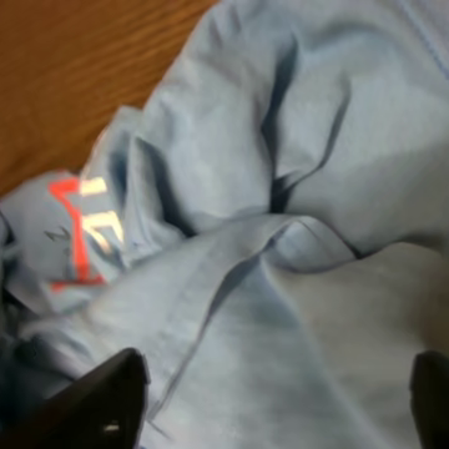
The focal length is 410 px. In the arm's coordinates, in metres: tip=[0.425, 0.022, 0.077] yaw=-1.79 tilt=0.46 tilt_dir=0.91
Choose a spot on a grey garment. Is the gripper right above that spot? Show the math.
Grey garment: at (313, 222)
Going straight down, the gripper lands at: (330, 302)
Error right in the picture ≈ -0.016 m
Error up in the picture ≈ 0.019 m
Picture right, in the arm's axes = (cos(yaw), sin(yaw)) = (cos(-1.79), sin(-1.79)) = (-0.217, -0.976)
Picture up, in the arm's axes = (-sin(yaw), cos(yaw)) = (0.976, -0.217)
Move = error right × picture right + error up × picture up = -0.016 × (-0.217, -0.976) + 0.019 × (0.976, -0.217) = (0.022, 0.011) m
New position = tip + move = (0.425, 0.022) + (0.022, 0.011) = (0.447, 0.033) m
Distance to move = √(0.022² + 0.011²) = 0.025 m
Lined up (within 0.02 m)? 0.025 ≥ 0.02, so no
